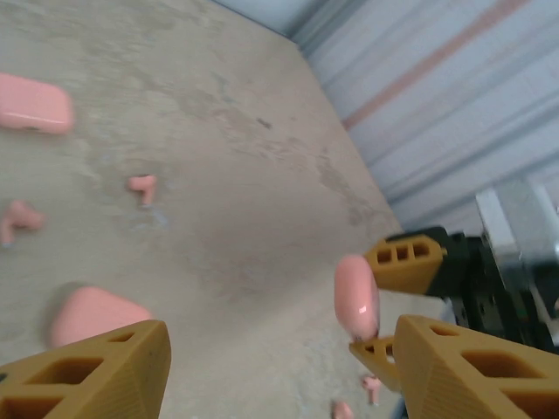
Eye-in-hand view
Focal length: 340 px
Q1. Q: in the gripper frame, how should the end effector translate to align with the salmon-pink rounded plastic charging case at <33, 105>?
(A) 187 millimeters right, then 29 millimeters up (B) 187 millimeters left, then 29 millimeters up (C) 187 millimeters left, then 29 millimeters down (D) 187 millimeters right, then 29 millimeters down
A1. (B) 187 millimeters left, then 29 millimeters up

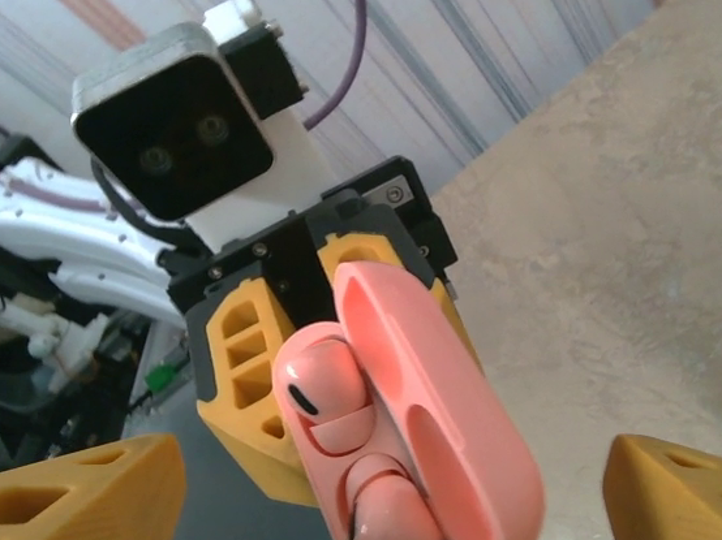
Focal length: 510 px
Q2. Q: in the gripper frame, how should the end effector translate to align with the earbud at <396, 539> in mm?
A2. 1 millimeter right, then 6 millimeters down.

